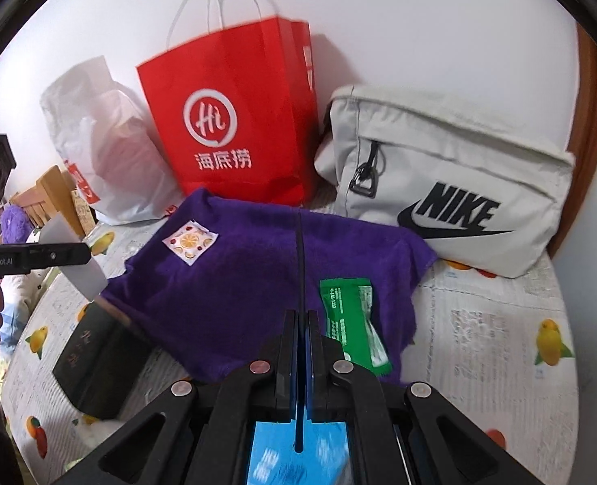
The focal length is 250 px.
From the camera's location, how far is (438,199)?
23.0 centimetres

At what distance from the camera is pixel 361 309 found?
224 millimetres

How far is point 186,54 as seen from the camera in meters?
0.23

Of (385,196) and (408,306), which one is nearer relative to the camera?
(408,306)

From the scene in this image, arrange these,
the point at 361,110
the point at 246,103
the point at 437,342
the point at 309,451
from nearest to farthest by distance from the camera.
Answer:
1. the point at 309,451
2. the point at 437,342
3. the point at 361,110
4. the point at 246,103

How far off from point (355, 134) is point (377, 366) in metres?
0.24

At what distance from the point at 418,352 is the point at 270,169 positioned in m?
0.28

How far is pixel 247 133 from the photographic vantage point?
294 mm

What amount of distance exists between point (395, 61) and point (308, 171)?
220mm

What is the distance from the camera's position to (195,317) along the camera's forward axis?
0.25 meters

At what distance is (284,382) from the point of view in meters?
0.07

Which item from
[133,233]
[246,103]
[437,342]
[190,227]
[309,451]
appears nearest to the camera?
[309,451]

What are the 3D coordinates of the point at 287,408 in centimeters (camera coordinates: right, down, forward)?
(-0.3, 4.6, 5.8)

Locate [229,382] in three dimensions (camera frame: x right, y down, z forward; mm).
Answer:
(-21, 42, 65)

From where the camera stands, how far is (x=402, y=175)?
0.24m

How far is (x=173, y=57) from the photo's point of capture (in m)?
0.23

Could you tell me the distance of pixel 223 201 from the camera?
351 millimetres

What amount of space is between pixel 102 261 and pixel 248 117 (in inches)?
13.95

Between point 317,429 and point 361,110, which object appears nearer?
point 317,429

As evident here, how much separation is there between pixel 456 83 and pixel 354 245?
0.988ft

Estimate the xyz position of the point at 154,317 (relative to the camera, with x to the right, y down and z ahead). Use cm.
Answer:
(-17.4, 8.9, 25.7)

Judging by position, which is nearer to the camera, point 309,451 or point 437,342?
point 309,451

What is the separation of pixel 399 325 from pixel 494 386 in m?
0.13
